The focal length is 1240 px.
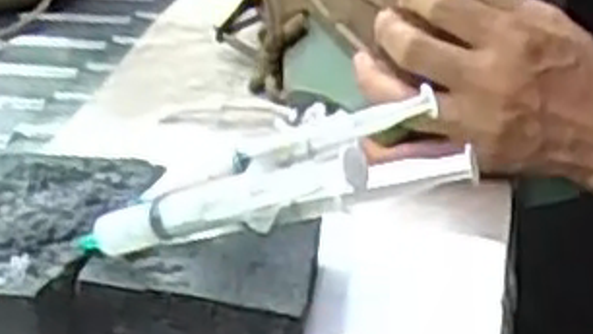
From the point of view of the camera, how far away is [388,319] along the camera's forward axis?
0.651 m

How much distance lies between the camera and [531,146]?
0.620 meters

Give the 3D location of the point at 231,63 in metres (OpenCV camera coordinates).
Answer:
(-0.041, -0.066, 0.785)

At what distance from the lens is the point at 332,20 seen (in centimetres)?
71.2

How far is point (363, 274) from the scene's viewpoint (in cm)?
62.7

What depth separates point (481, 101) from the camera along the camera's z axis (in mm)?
609

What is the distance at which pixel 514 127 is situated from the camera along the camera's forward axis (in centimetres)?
61.4

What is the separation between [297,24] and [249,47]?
0.078 meters

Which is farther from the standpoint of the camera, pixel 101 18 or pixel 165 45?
pixel 101 18

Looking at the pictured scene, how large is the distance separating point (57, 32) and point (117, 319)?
589 millimetres

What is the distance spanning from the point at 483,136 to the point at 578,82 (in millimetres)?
55

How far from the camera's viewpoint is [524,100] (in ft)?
1.987

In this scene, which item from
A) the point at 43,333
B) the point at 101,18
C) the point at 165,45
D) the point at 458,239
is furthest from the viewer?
the point at 101,18

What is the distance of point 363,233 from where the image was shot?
605 mm

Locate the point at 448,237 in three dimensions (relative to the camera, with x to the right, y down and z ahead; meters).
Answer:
(0.074, 0.034, 0.598)

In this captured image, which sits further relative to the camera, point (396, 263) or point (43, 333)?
point (396, 263)

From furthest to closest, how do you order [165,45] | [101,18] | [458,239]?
[101,18], [165,45], [458,239]

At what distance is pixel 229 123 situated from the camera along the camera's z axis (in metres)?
0.700

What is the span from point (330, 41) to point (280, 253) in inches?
9.31

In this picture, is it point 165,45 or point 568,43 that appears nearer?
point 568,43

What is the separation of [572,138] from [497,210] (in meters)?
0.053

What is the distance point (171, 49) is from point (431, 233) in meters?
0.298

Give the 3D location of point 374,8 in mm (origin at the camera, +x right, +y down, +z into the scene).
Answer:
(42, -85, 666)
